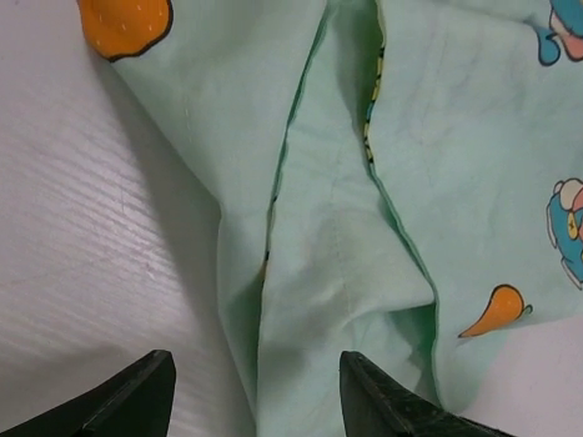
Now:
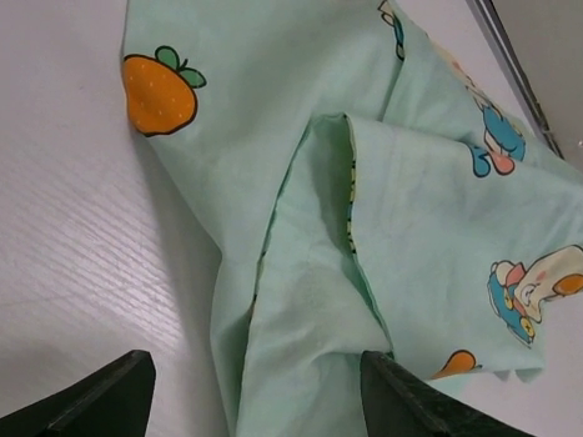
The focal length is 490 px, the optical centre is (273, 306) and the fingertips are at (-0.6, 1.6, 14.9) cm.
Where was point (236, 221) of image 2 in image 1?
[235, 162]
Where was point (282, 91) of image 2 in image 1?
out of view
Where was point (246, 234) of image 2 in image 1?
[250, 177]
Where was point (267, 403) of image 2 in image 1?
[291, 378]
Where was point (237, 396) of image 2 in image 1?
[255, 373]
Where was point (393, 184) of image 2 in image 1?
[431, 76]
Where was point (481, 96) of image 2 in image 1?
out of view
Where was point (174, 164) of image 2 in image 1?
[149, 95]
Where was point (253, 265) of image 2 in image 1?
[263, 215]
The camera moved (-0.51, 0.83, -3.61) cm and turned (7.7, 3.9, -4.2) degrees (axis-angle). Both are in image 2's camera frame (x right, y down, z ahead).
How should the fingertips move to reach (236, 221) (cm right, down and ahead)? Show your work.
Same point in image 1: (235, 162)
Lens distortion: small
Corrected for the turn = (235, 162) rotated by (-7.7, -3.9, 4.2) degrees = (211, 227)
Disparity in x = 211 - 236 = -25 px
Pixels from centre = 211 - 273 = -62 px
Depth = (focal length * move right - pixels from centre * move ahead) / disparity = (490 * (-0.51) - (-62) * (-3.61)) / (-25) = (-249.9 - 223.82) / (-25) = -473.72 / (-25) = 18.9 cm
Right of the camera = (x - centre x) * depth / focal length = (236 - 273) * 18.9 / 490 = -1.4 cm
Down from the camera = (y - centre y) * depth / focal length = (221 - 306) * 18.9 / 490 = -3.3 cm
Offset = (right, down, depth) - fingertips = (-1.4, -3.3, 18.9) - (-0.6, 1.6, 14.9) = (-0.8, -4.9, 4.0) cm
Between the fingers? no
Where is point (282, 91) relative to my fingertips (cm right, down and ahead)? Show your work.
Same point in image 1: out of view, so can't triangulate
Depth ≈ 21.2 cm
Right of the camera = (x - centre x) * depth / focal length = (282 - 273) * 21.2 / 490 = 0.4 cm
Down from the camera = (y - centre y) * depth / focal length = (91 - 306) * 21.2 / 490 = -9.3 cm
Offset = (right, down, depth) - fingertips = (0.4, -9.3, 21.2) - (-0.6, 1.6, 14.9) = (1.0, -10.9, 6.3) cm
Between the fingers? no
